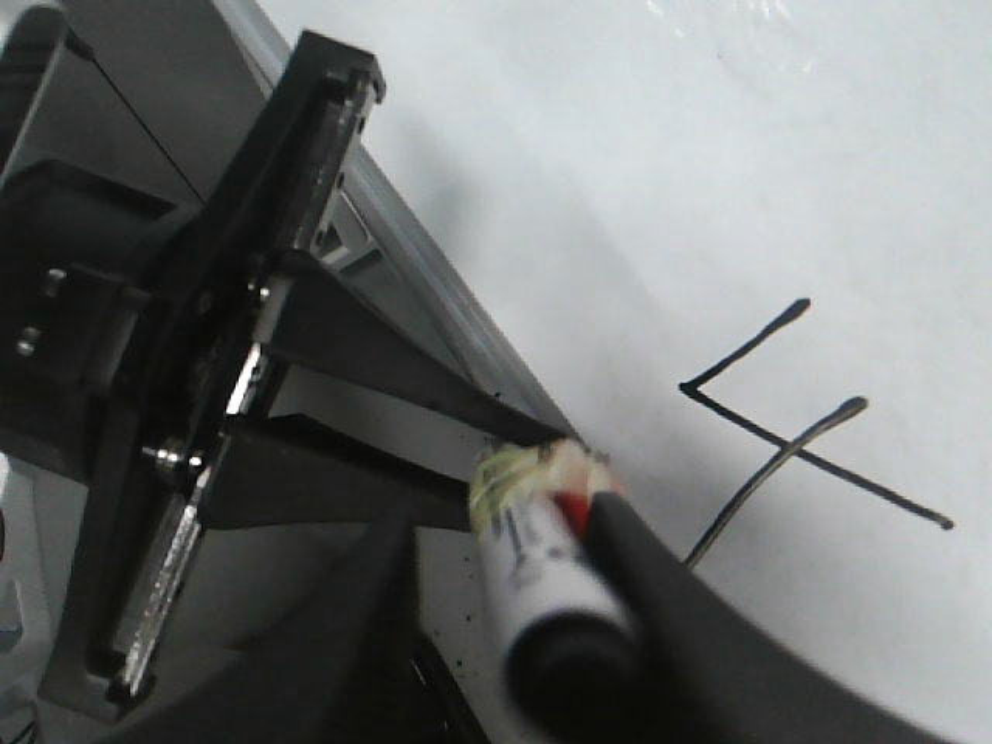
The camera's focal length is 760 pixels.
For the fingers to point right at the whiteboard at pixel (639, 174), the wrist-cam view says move up.
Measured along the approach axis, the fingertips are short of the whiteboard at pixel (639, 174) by 13.3 cm.
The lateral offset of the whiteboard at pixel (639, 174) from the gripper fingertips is 4.2 cm to the right.
